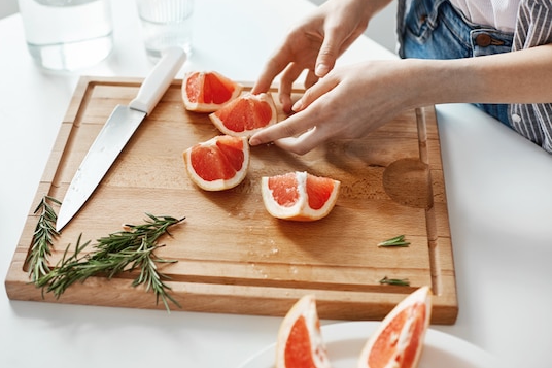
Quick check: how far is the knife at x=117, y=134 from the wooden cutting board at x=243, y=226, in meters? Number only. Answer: 0.22
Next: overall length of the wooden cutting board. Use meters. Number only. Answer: 0.44
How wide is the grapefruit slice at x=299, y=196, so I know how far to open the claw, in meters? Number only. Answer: 0.05
